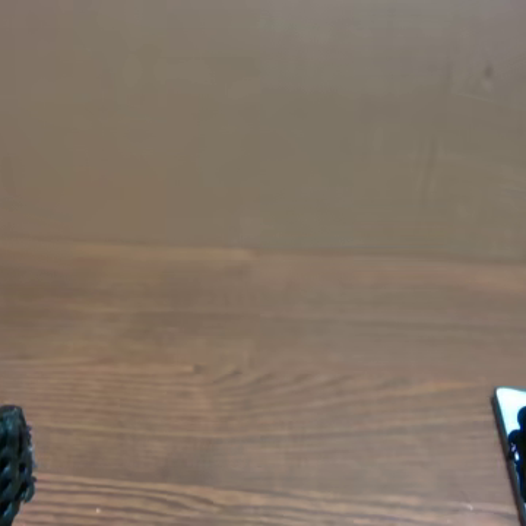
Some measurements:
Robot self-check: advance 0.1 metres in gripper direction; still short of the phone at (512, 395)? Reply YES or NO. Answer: YES.
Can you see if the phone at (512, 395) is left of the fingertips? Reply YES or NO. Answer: NO.
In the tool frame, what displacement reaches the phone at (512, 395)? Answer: 0.202 metres right, 0.190 metres down, 0.225 metres forward.
